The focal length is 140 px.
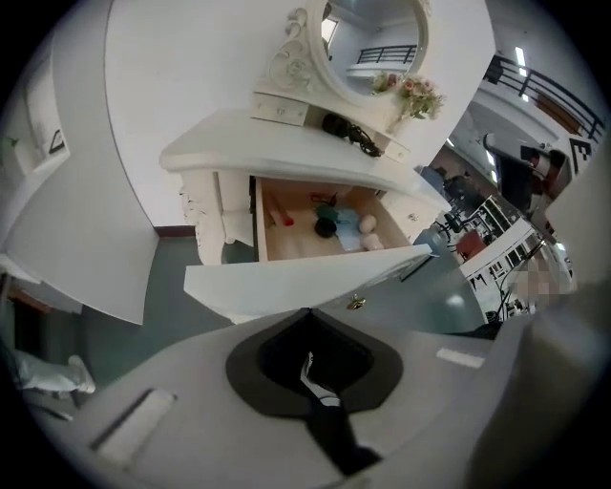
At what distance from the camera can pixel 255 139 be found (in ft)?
0.767

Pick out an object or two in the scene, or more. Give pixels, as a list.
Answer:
- single small brass knob (355, 302)

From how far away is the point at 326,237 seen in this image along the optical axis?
328mm

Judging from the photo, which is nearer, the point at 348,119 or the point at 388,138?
the point at 348,119

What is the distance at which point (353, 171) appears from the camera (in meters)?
0.264

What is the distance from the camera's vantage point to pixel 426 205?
17.70 inches

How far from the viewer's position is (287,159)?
8.38 inches

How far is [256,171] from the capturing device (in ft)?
0.661

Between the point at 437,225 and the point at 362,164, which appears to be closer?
the point at 362,164

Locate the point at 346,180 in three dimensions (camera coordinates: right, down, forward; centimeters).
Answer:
(7.7, -12.2, 26.6)

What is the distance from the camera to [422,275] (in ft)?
4.645

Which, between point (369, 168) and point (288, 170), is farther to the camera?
point (369, 168)

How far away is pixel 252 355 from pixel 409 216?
60.7 centimetres

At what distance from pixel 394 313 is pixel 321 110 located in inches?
56.34

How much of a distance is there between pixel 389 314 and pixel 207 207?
1.346m

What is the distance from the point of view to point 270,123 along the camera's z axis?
13.42 inches

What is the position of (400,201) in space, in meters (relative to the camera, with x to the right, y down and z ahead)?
(0.297, -0.133, 0.402)

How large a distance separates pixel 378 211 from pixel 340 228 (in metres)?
0.121
